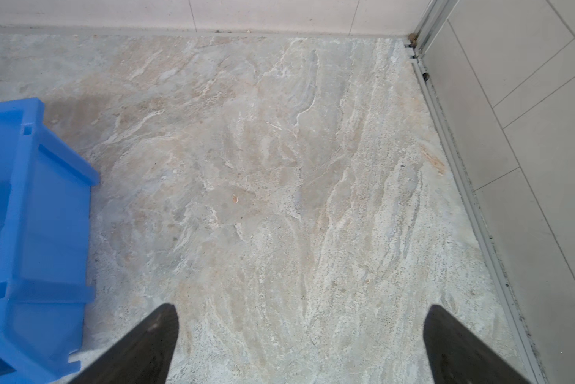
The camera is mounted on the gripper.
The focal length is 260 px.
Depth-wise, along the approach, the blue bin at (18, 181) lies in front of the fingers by 5.0 inches.
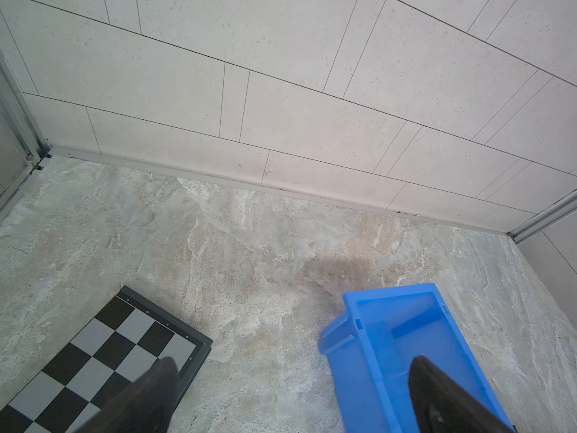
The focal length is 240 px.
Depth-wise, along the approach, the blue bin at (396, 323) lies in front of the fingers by 8.4 inches.
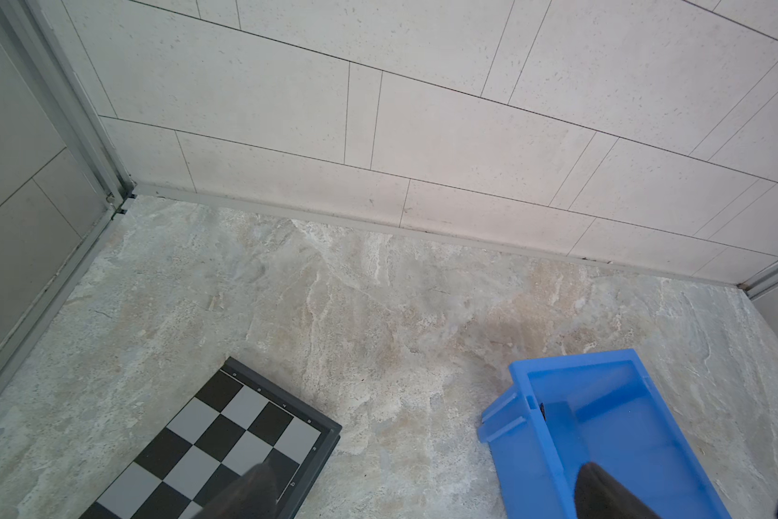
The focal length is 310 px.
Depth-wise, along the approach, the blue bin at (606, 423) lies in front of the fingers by 7.4 inches.
